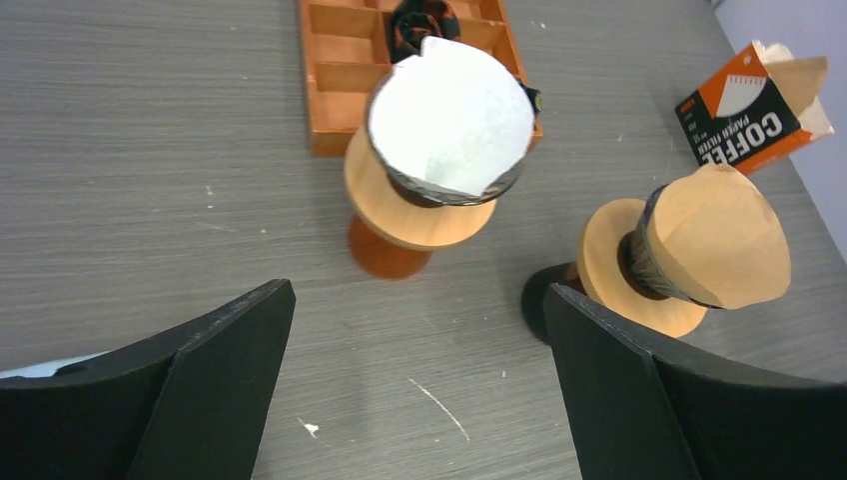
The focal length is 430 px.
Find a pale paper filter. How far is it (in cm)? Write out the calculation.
Pixel: (450, 120)
Edge pixels: (391, 76), (514, 163)
Apparent span = sqrt((514 - 391)^2 + (163 - 76)^2) = 151 px
Physical span: about 9.0 cm
Distance = focal length * physical span / apparent span = 430 * 9.0 / 151 = 25.6 cm
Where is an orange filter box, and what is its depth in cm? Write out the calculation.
Pixel: (751, 115)
Edge pixels: (735, 56), (784, 155)
Apparent span = sqrt((784 - 735)^2 + (155 - 56)^2) = 110 px
Physical span: about 14.5 cm
Distance = focal length * physical span / apparent span = 430 * 14.5 / 110 = 56.7 cm
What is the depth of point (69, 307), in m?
0.355
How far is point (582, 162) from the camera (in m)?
0.567
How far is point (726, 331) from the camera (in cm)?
52.9
